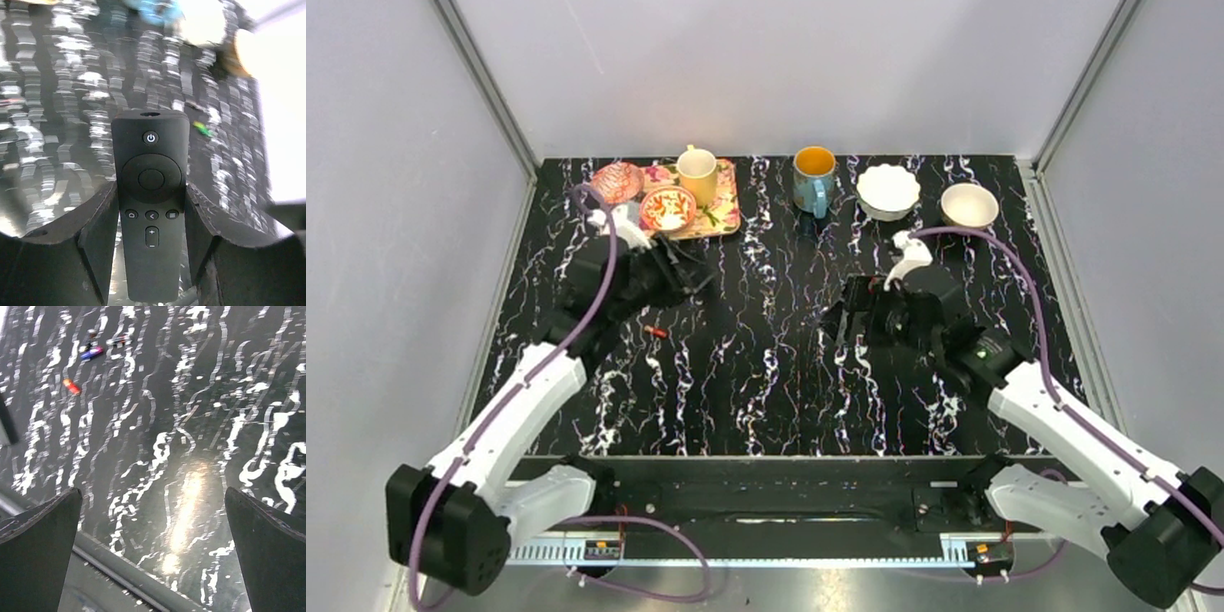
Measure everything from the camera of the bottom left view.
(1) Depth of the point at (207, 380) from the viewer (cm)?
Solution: It's about 34.0 cm away.
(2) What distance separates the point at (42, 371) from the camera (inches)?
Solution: It's about 20.7 in away.
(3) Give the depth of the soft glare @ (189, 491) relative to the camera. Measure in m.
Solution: Somewhere near 0.339 m.
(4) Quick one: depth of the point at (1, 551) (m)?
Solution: 0.073 m from the camera.
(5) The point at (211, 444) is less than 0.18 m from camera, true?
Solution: No
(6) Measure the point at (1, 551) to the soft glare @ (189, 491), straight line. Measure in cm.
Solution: Somewhere around 28.2 cm.
